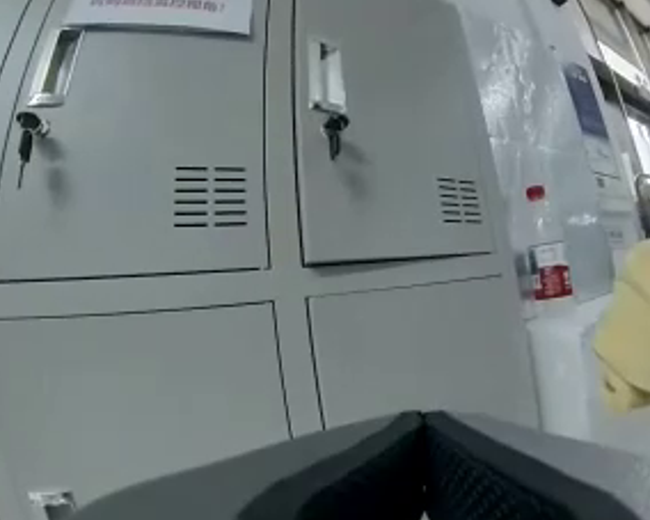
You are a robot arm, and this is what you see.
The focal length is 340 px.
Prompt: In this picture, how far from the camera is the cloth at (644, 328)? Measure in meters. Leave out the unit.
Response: 0.154

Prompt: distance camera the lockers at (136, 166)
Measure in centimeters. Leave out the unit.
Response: 32.3

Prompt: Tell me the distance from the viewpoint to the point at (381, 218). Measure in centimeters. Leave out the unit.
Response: 37.5

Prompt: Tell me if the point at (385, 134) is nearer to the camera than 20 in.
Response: yes

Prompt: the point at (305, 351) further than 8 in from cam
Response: yes

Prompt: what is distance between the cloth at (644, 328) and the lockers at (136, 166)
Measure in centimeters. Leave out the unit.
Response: 43.4

